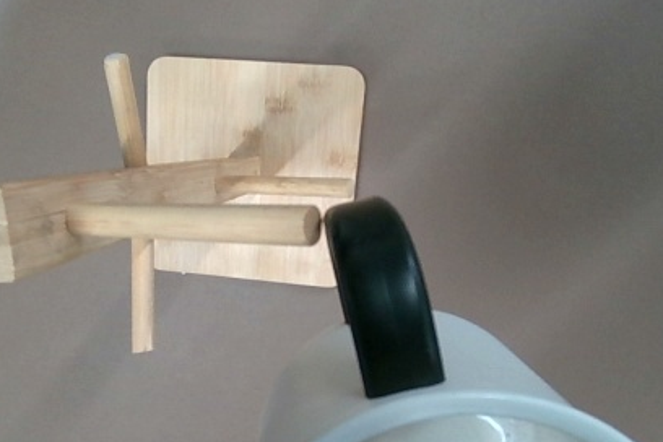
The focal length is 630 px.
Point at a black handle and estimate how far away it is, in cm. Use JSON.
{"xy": [385, 298], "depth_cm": 11.7}
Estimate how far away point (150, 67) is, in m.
0.465
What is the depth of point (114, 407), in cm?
55.2
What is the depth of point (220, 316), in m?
0.516
